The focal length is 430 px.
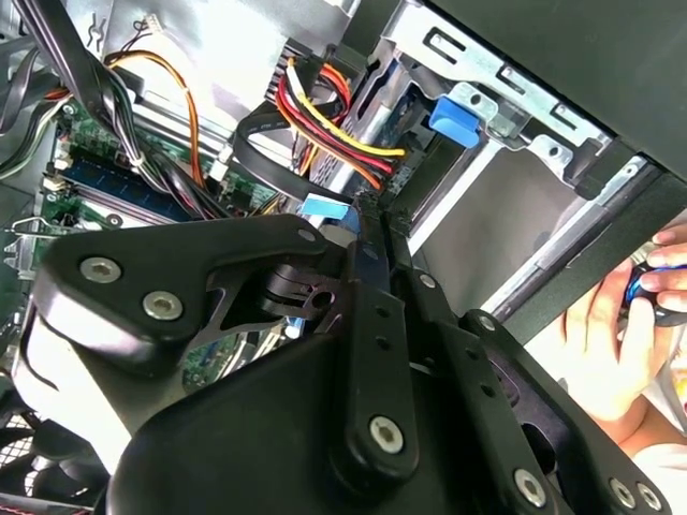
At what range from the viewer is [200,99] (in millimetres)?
285

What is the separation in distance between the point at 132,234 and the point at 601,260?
15.7 centimetres

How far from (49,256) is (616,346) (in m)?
0.429

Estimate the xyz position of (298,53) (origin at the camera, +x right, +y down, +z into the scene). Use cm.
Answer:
(-1.5, -7.3, 15.3)

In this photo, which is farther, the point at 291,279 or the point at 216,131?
the point at 216,131

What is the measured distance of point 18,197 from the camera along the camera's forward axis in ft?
1.008

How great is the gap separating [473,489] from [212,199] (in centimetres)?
22.3

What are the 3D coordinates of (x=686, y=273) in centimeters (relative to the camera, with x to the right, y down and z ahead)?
(27.1, 1.4, 33.1)

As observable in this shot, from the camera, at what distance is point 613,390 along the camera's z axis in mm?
405

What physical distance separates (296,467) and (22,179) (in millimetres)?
346

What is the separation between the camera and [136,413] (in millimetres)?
65

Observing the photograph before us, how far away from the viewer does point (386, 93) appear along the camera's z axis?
6.19 inches

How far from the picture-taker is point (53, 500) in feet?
0.976

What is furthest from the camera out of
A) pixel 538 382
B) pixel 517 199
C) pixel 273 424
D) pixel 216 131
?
pixel 216 131

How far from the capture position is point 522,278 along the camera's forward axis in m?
0.171

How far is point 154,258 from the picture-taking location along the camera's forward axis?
3.11 inches

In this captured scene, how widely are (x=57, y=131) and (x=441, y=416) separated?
302mm

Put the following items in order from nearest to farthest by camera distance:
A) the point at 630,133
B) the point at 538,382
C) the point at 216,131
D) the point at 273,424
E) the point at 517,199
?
1. the point at 273,424
2. the point at 538,382
3. the point at 630,133
4. the point at 517,199
5. the point at 216,131

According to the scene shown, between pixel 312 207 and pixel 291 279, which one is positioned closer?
pixel 291 279

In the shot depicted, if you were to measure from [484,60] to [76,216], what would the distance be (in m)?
0.311

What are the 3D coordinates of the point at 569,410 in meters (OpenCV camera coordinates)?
(0.051, 0.035, 0.094)

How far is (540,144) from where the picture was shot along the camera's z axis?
146mm

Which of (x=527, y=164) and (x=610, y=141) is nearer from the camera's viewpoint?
(x=610, y=141)
